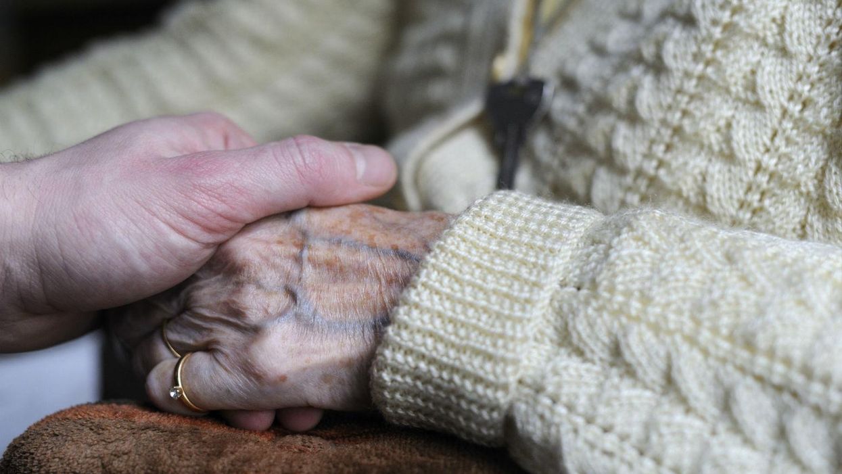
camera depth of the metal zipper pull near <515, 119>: 40.9cm.
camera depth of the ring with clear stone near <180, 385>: 32.8cm.
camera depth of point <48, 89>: 54.1cm.
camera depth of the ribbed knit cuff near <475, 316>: 29.4cm.
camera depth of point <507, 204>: 32.1cm.
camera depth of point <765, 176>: 32.3cm.
